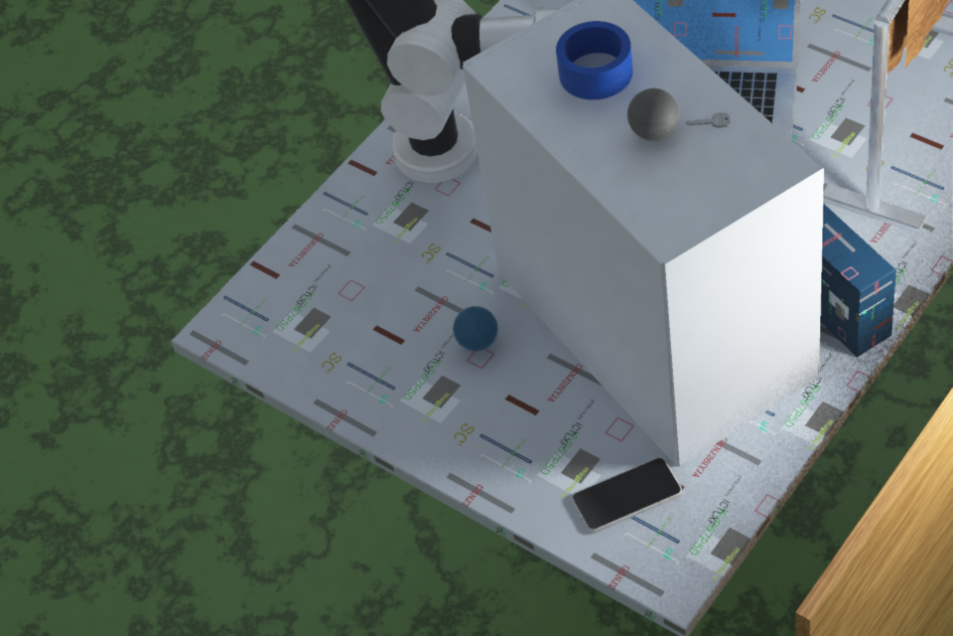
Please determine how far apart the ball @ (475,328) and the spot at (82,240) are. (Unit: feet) Roughly 4.9 feet.
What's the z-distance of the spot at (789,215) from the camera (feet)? Close to 8.3 feet.
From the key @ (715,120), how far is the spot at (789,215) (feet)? It's about 0.5 feet.
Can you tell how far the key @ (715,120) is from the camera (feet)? That's 8.5 feet.
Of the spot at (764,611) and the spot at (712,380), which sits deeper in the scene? It would be the spot at (764,611).
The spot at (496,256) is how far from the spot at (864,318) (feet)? Roughly 1.8 feet.
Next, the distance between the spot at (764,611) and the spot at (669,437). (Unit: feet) About 2.6 feet, straight-line.
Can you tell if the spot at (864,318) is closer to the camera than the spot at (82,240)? yes
